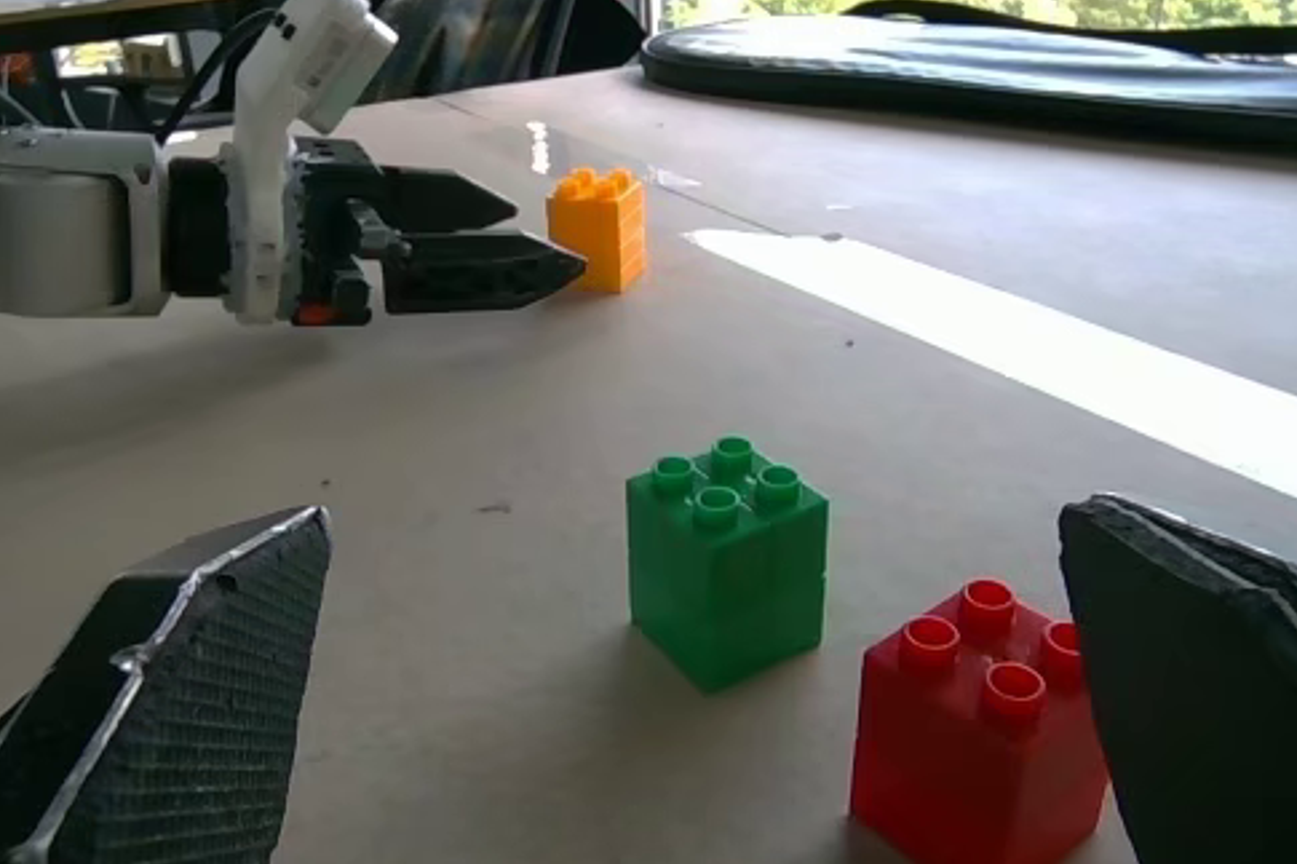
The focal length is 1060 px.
Query: Does the small red studded plastic brick at (980, 774) lie within pixel columns width / 2 to width?
Result: Yes.
Query: Rotating the image by a half turn, which half holds the small red studded plastic brick at (980, 774), left or right?
Result: Left.
Query: Starting a slow downward pan at the top of the picture, which would a viewer see before the other: the small red studded plastic brick at (980, 774) or the green cube at (723, 525)?
Result: The green cube.
